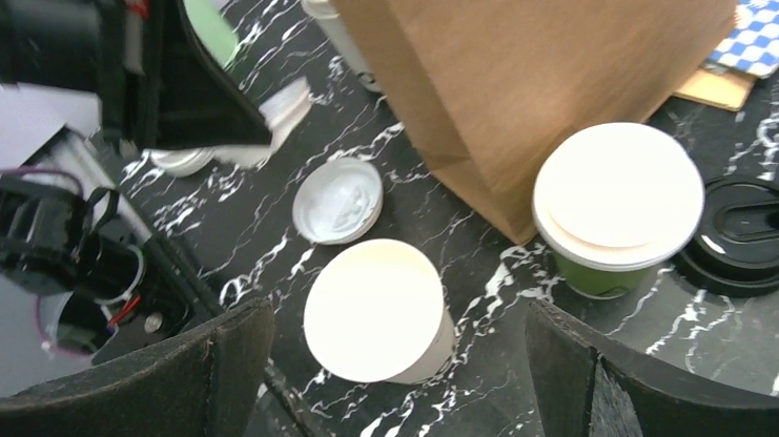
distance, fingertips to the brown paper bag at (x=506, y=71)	14.0 cm
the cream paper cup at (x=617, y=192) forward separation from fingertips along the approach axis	10.4 cm
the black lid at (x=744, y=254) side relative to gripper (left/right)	right
